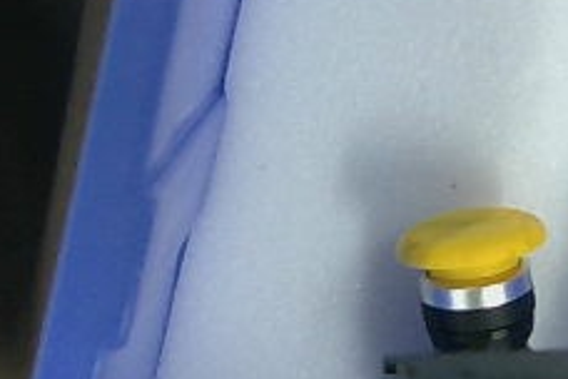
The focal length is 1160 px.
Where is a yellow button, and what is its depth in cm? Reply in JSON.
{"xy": [474, 245], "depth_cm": 28.7}
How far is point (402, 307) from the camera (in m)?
0.320
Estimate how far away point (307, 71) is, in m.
0.309
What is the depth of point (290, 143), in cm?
31.1
